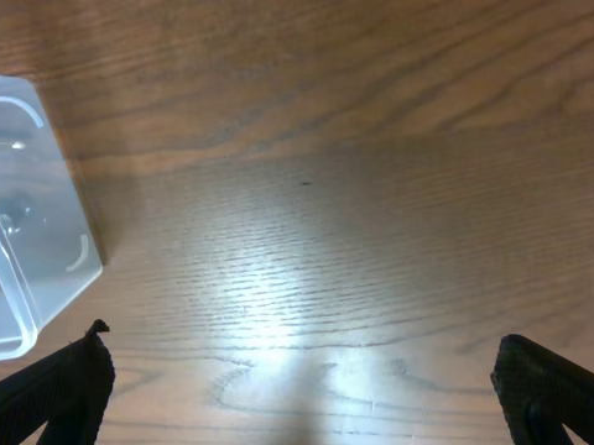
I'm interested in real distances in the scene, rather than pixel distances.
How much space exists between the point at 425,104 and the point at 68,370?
0.25m

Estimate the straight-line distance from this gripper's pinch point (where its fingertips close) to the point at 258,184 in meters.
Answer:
0.22

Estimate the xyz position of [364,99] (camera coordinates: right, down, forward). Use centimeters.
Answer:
(4.5, -8.3, 26.9)

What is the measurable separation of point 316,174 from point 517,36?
0.15 m

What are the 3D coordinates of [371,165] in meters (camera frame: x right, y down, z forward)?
(0.053, -0.040, 0.283)

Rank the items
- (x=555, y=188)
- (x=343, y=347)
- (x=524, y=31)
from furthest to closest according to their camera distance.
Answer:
1. (x=343, y=347)
2. (x=555, y=188)
3. (x=524, y=31)

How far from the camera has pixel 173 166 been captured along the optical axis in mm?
304

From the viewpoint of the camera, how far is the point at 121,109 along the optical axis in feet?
0.97

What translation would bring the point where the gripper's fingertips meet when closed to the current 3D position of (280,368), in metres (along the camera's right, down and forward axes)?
(-0.015, 0.093, 0.254)

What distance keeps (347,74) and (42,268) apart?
0.786 feet

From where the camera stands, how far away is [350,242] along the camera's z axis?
0.30 meters

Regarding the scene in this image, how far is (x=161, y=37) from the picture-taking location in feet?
0.90

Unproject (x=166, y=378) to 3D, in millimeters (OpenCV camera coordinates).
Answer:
(-121, 145, 371)

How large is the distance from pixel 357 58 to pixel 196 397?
321 millimetres

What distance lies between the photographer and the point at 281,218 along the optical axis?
12.00 inches

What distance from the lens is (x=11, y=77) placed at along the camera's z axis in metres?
0.30

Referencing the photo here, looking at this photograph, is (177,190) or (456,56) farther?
(177,190)

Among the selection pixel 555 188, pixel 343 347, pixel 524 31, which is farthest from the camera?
pixel 343 347

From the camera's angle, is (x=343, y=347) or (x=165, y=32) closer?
(x=165, y=32)

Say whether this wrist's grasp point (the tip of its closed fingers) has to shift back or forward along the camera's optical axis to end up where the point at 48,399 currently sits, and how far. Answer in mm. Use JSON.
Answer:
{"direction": "back", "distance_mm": 20}

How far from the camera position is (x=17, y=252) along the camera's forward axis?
24.5 cm

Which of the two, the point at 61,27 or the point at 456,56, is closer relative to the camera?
the point at 456,56

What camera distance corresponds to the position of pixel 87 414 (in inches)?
3.44

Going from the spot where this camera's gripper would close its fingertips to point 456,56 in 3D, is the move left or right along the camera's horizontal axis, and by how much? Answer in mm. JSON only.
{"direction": "right", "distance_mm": 101}

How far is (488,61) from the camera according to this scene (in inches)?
9.90

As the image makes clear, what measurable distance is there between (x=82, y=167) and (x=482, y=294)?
32.4 centimetres

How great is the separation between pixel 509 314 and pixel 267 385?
208mm
